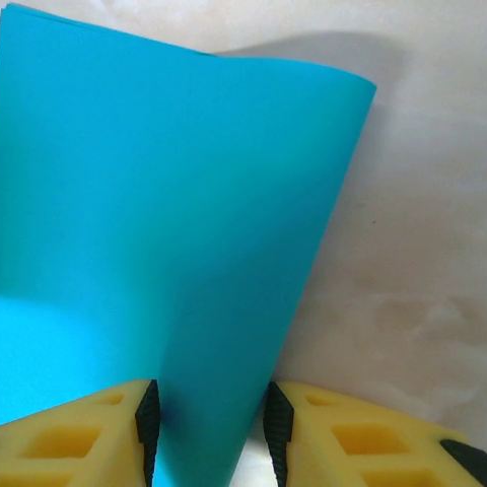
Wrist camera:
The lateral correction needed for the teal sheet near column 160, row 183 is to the left.
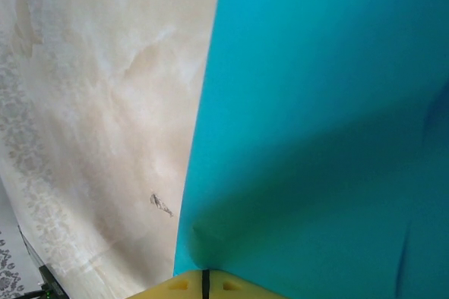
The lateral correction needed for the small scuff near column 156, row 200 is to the left.
